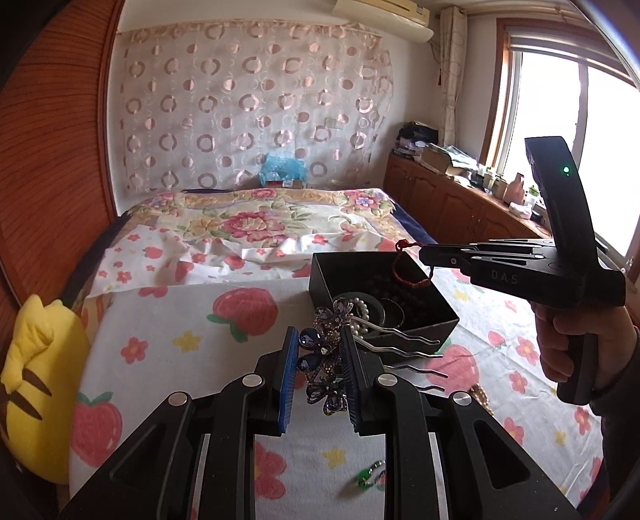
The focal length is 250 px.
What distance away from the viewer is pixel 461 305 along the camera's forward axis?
32.4cm

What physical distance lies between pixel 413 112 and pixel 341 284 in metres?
2.31

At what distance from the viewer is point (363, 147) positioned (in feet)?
6.33

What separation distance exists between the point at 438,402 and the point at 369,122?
2.21 m

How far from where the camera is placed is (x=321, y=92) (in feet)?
5.18

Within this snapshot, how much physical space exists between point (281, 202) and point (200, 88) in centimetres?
122.4

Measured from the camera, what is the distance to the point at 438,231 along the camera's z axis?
163.2 centimetres

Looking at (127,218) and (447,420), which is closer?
(447,420)

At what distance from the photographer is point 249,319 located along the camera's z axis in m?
0.26

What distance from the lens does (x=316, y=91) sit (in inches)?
61.82

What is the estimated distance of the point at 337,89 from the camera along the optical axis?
1.58 meters

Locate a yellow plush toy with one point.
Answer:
(28, 384)

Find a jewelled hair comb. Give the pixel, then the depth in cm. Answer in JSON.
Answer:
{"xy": [324, 360], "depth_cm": 12.1}

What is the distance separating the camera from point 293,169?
6.104 feet

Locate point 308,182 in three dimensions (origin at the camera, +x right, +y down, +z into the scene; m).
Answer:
(-0.097, -0.770, 2.018)

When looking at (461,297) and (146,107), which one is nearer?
(461,297)

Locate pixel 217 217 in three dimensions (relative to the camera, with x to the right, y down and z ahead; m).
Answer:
(-0.469, -0.249, 1.046)

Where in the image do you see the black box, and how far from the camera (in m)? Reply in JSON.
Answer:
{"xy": [340, 276], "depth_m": 0.298}

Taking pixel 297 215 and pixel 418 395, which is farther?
pixel 297 215

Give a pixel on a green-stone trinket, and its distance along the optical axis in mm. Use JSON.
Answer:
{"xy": [367, 475], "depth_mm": 142}

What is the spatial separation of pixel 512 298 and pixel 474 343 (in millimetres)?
188
